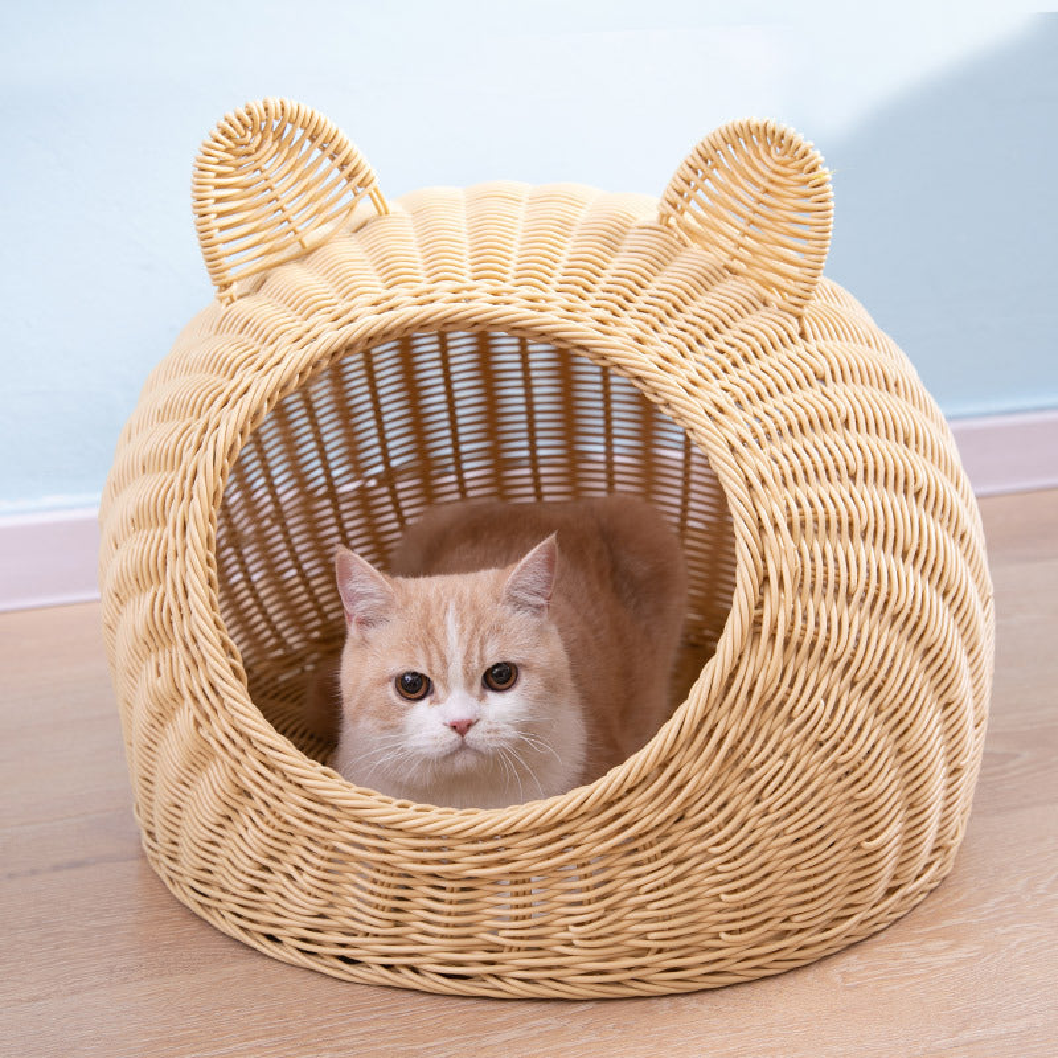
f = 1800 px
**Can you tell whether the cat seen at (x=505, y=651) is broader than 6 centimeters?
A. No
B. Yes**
B.

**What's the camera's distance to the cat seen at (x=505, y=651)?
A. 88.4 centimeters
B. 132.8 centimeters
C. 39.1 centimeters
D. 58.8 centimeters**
A.

